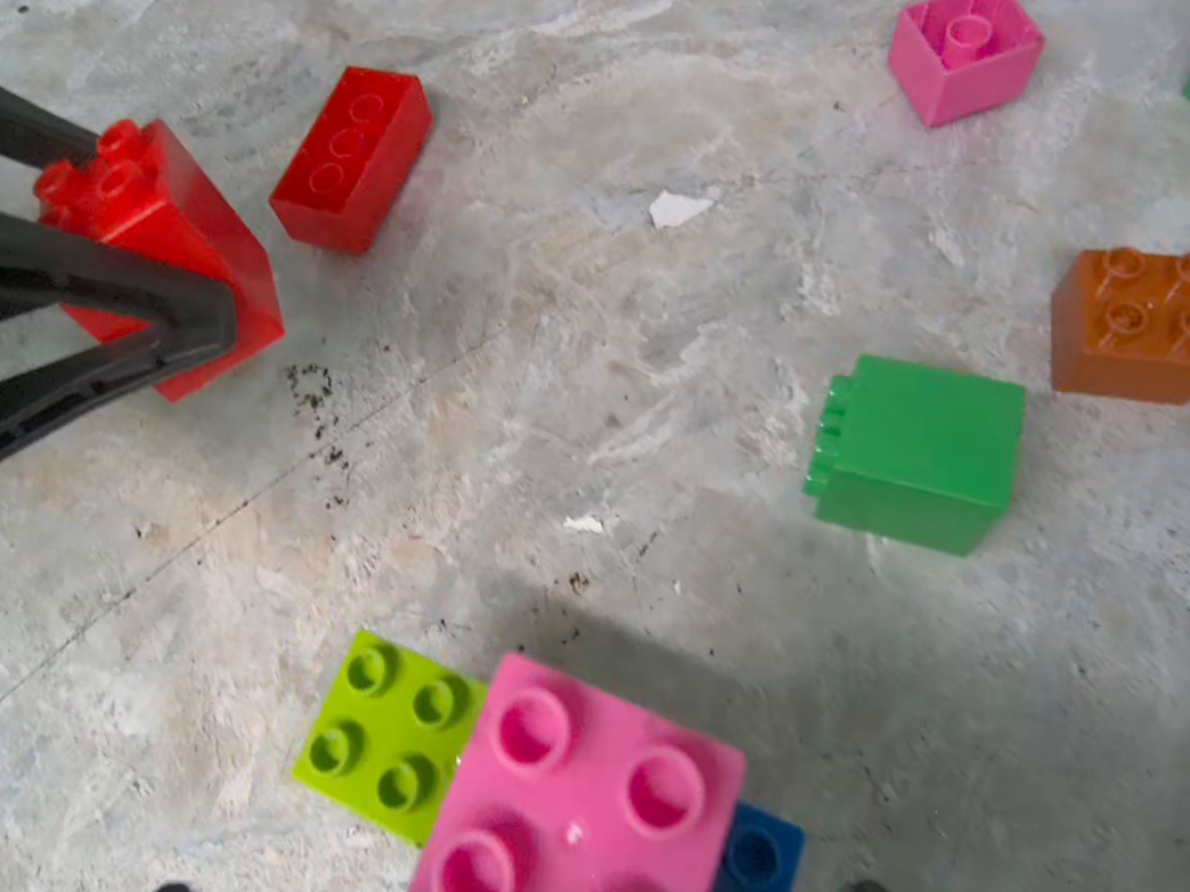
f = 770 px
**A tool is carried from the pink brick at pixel <573, 854> straight over to the red lego brick at pixel <353, 162>. Does it head right or left in the picture?**
Left

**Which way would a fan aimed from the pink brick at pixel <573, 854> at the red lego brick at pixel <353, 162> push the air, right or left as seen by the camera?**
Left

**Leaving out the nearer of the pink brick at pixel <573, 854> and the red lego brick at pixel <353, 162> to the camera, is the pink brick at pixel <573, 854> the one left?**
No

